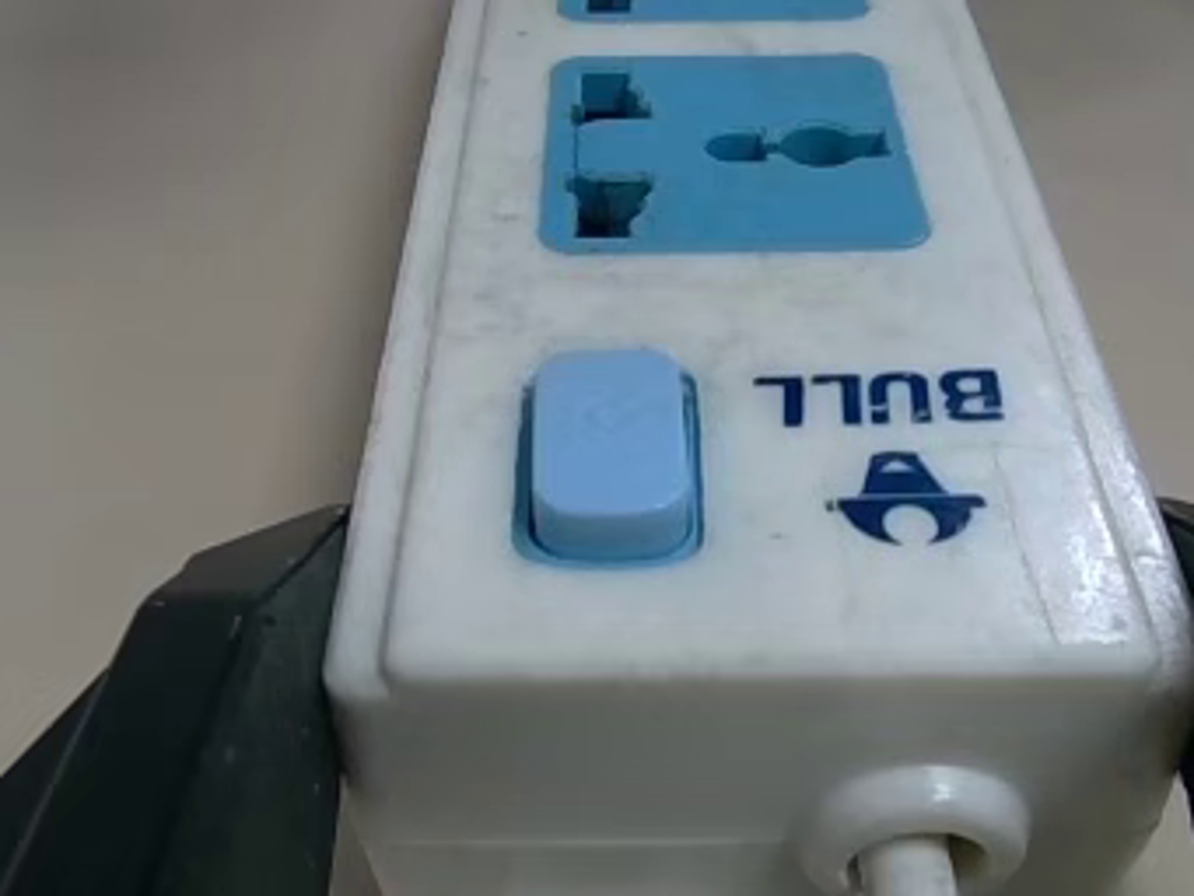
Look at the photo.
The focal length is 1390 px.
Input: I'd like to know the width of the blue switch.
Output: 12 millimeters
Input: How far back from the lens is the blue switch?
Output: 91 millimeters
